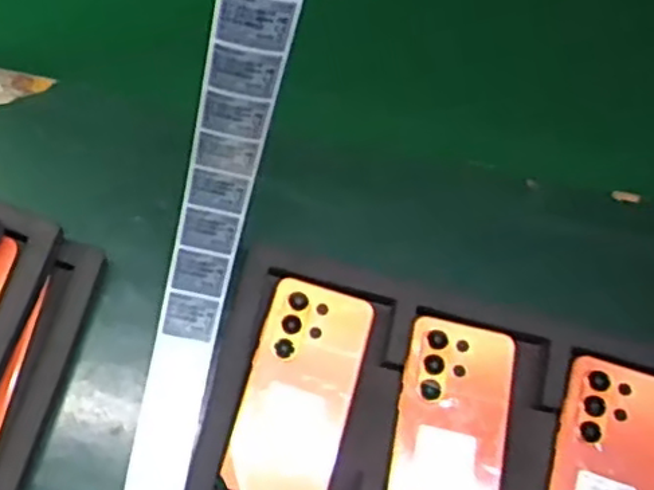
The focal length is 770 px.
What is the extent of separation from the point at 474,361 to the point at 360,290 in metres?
0.100

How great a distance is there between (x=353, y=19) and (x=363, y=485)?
1082mm

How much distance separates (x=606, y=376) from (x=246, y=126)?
1.142 feet

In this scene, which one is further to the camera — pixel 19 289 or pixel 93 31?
pixel 93 31

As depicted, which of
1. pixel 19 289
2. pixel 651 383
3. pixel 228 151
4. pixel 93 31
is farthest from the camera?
pixel 93 31

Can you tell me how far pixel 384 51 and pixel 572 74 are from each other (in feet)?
1.092

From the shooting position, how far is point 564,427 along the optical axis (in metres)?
0.634

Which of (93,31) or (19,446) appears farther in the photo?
(93,31)

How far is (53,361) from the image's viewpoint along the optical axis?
1.851 ft

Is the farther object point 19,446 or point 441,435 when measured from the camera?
point 441,435

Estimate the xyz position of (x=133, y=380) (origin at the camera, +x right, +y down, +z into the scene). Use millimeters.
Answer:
(-155, 108, 593)

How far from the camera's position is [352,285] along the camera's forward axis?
641 mm

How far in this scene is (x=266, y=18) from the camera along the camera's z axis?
0.415m

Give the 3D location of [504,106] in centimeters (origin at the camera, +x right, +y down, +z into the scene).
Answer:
(28.2, -23.5, 142.7)

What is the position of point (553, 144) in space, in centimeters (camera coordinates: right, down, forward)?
(34.7, -16.2, 137.8)

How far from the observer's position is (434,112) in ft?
5.013

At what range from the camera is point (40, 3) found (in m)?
0.894

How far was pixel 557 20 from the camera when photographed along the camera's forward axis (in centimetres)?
127.6

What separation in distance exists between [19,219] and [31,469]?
193 mm

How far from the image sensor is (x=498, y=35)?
1353 mm

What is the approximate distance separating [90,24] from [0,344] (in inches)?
19.65

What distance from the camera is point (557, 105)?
1.350 metres

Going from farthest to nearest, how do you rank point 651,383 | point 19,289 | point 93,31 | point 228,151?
point 93,31
point 651,383
point 19,289
point 228,151
